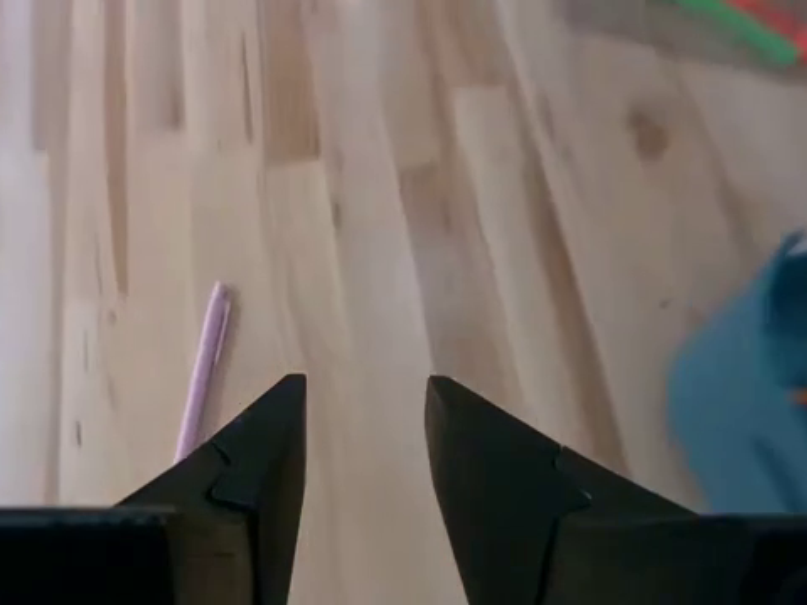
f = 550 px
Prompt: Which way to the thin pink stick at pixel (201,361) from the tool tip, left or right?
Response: left

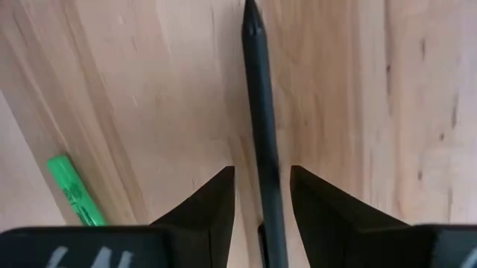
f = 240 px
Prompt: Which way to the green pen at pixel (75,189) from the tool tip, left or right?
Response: left

